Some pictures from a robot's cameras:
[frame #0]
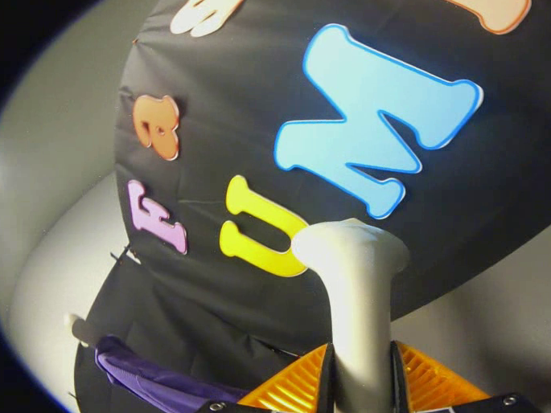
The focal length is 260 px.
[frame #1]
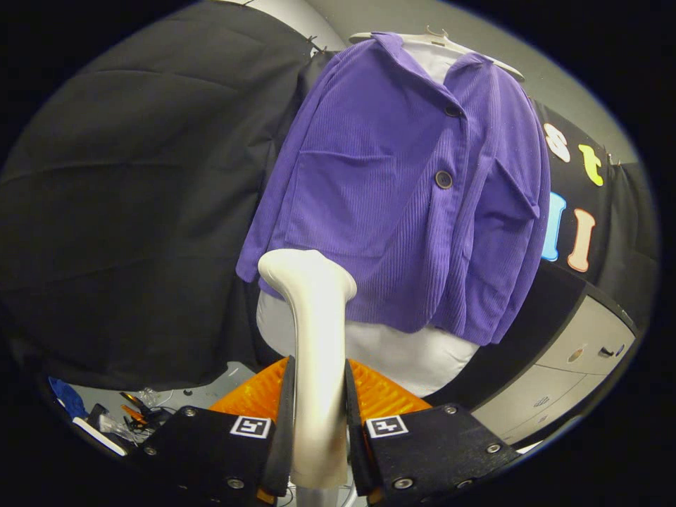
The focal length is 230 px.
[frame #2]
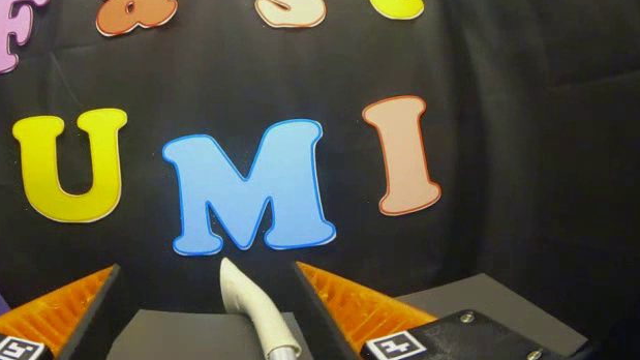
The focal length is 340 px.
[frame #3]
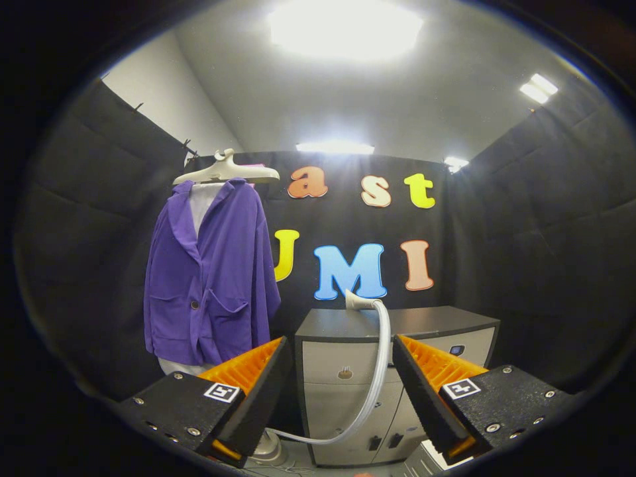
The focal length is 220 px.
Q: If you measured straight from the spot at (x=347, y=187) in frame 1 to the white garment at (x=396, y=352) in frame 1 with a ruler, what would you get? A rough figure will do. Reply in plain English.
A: They're about 0.24 m apart.
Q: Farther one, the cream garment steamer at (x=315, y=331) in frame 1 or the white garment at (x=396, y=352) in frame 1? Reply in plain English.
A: I'd go with the white garment.
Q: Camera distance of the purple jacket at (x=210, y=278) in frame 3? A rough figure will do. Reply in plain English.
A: The purple jacket at (x=210, y=278) in frame 3 sits about 0.46 m away.
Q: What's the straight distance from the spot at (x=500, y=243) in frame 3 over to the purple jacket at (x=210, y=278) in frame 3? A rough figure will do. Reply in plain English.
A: Straight line: 1.08 m.
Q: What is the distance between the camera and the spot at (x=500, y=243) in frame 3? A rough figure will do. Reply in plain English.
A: The spot at (x=500, y=243) in frame 3 sits about 0.70 m away.
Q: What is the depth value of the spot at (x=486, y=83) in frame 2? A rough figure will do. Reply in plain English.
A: Around 0.73 m.
